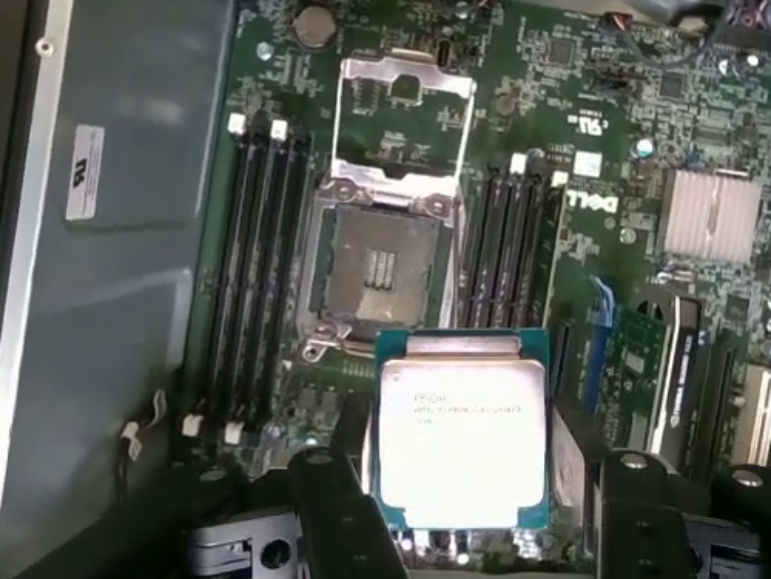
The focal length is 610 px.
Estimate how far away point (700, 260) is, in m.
0.31
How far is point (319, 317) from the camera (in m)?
0.30
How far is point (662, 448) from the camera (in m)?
0.24
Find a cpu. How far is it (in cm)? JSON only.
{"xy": [461, 443], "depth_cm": 15.1}
